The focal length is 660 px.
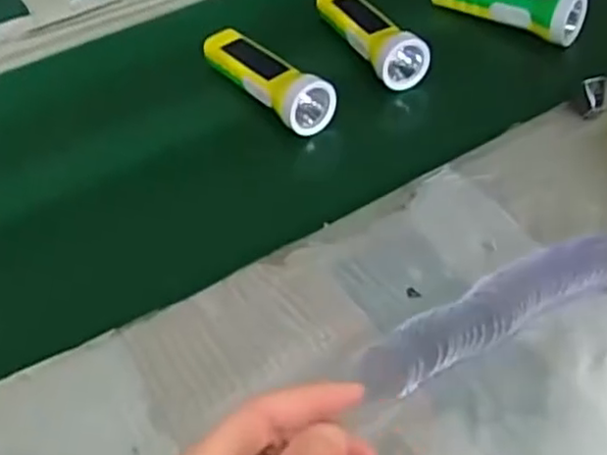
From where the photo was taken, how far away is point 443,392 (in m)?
0.432

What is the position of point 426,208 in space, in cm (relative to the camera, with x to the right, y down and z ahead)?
(10.2, -1.6, 54.5)

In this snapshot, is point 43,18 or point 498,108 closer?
point 498,108

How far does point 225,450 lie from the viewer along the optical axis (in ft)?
0.811

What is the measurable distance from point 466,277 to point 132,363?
0.820 feet

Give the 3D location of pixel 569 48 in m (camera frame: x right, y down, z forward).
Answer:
(0.287, -0.194, 0.696)

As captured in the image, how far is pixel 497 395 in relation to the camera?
427mm

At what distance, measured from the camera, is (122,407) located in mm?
447

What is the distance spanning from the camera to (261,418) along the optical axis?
0.255 metres

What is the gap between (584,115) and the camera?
1.943 feet

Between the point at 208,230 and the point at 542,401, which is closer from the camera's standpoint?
the point at 542,401

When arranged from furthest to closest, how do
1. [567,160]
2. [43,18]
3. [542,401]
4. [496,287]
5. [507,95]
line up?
1. [43,18]
2. [507,95]
3. [567,160]
4. [496,287]
5. [542,401]

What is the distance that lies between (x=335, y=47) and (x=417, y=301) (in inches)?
13.44

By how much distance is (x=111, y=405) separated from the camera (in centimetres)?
44.9

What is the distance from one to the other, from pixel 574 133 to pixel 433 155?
0.493 feet

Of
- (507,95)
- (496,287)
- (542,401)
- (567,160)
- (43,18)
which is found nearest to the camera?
(542,401)

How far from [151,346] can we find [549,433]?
276mm

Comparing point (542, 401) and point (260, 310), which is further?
point (260, 310)

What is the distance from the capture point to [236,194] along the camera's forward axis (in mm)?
611

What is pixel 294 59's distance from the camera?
721mm

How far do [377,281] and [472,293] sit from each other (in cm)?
7.2

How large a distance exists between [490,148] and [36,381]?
0.412m

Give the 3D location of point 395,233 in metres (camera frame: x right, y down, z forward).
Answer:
(0.075, 0.005, 0.530)
